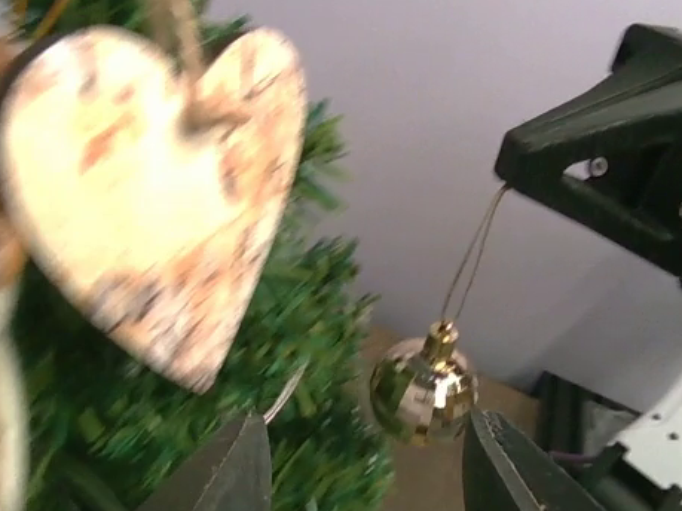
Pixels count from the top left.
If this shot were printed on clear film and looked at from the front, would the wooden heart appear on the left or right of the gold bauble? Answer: left
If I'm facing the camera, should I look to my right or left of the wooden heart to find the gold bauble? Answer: left
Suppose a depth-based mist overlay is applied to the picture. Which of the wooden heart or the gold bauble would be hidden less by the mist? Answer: the wooden heart
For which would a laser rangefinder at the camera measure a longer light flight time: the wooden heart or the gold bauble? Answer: the gold bauble
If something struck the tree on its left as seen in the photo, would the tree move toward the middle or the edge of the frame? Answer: the middle
